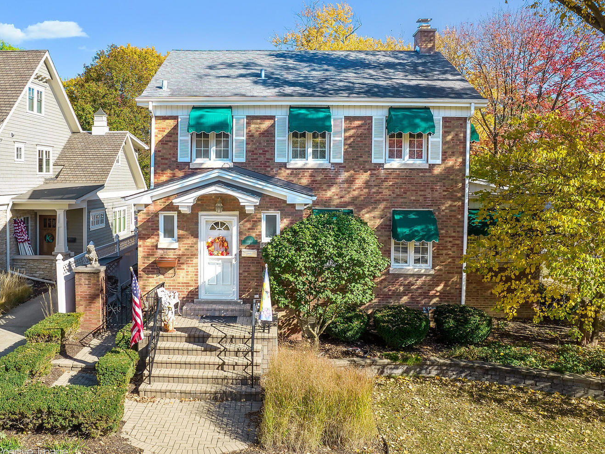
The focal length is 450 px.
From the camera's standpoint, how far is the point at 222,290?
13.1 m

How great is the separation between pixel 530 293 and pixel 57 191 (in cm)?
1979

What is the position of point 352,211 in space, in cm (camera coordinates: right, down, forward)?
(164, -52, 1449)

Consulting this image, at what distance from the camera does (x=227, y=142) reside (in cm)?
1462

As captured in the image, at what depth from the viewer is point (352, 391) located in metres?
7.96

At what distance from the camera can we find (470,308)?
12.8 meters

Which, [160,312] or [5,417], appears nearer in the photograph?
[5,417]

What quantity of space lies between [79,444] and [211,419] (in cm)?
232

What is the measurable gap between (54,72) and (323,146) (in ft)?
51.2

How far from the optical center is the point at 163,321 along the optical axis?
11221mm

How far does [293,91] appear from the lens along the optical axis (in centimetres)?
1439

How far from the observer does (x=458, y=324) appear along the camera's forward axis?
1234cm

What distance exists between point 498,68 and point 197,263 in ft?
62.4

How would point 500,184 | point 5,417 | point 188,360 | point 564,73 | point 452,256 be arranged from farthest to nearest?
point 564,73, point 452,256, point 500,184, point 188,360, point 5,417

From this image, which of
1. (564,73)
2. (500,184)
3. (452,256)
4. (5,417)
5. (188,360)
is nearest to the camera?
(5,417)

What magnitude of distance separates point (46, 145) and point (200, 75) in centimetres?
1135

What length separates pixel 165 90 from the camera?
1452 cm

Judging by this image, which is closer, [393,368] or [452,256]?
[393,368]

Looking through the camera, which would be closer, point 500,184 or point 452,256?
point 500,184

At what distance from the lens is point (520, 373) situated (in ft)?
35.2

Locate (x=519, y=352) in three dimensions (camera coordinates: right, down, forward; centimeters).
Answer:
(572, 331, 1176)

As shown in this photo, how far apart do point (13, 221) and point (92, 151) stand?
597 cm

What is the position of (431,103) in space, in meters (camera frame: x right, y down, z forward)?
(4.03, -3.87, 13.94)
